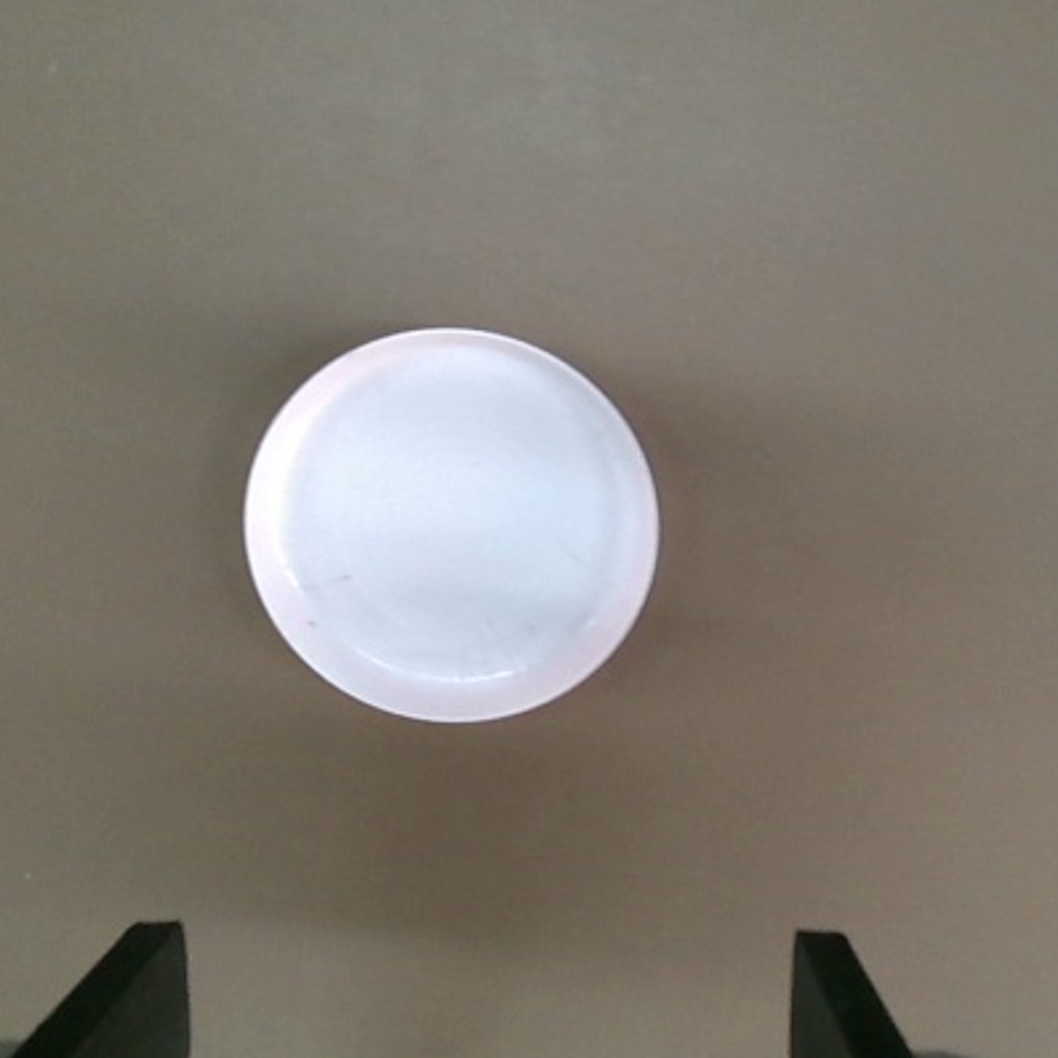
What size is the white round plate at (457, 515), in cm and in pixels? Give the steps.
True size ≈ 18.5 cm
Edges: (246, 526), (656, 526)
Size in pixels = 656 − 246 = 410 px
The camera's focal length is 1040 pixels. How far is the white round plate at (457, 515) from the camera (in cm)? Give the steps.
Depth = focal length × true size / size in pixels = 1040 × 18.5 / 410 = 46.9 cm
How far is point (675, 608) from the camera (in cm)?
50.0
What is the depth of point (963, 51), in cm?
42.6
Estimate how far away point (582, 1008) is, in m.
0.57
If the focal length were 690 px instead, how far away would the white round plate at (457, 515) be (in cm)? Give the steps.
Depth = focal length × true size / size in pixels = 690 × 18.5 / 410 = 31.1 cm
